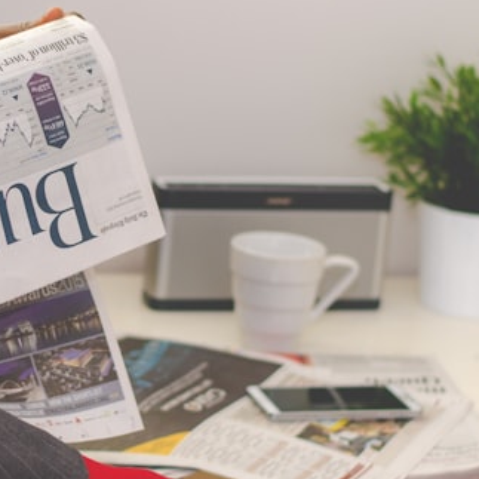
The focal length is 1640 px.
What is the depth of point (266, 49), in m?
1.688
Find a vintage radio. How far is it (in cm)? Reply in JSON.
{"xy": [260, 209], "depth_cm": 160.0}
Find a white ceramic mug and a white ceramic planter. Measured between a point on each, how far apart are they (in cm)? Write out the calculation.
White ceramic mug: at (282, 285), depth ≈ 148.7 cm
White ceramic planter: at (473, 261), depth ≈ 160.3 cm
Offset in the image plane ≈ 19.4 cm
Depth offset = 160.3 − 148.7 = 11.6 cm
Distance = √(offset in the image plane² + depth offset²) = √(19.4² + 11.6²) = 22.6 cm
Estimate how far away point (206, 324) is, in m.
1.587
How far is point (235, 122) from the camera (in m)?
1.705
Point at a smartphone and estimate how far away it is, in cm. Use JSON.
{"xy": [334, 402], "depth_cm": 140.0}
